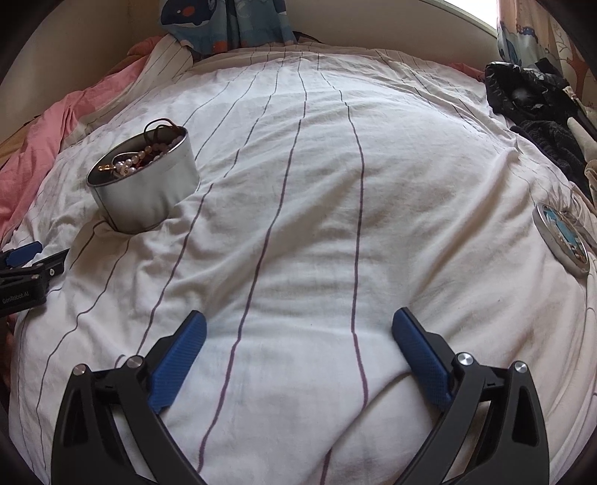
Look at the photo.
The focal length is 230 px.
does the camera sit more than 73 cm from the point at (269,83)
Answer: No.
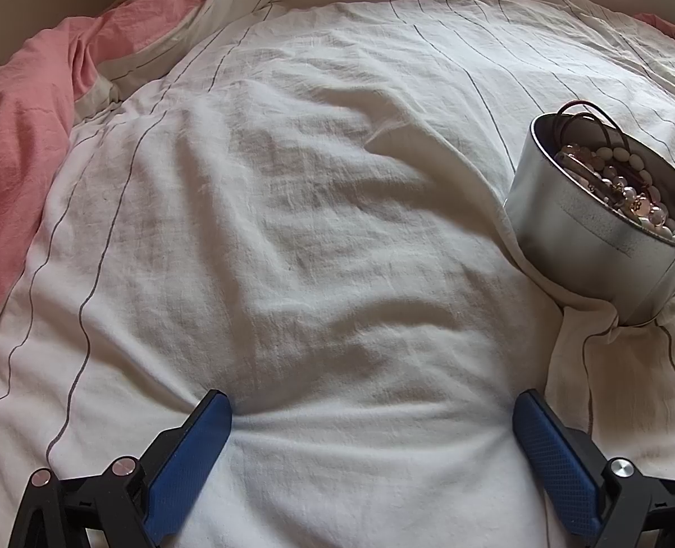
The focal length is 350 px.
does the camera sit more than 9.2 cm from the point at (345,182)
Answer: Yes.
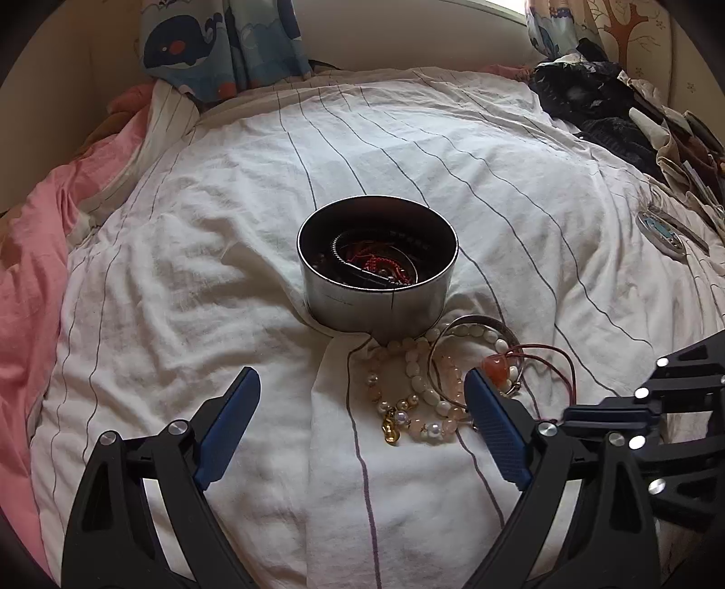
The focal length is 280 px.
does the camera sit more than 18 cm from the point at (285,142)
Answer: Yes.
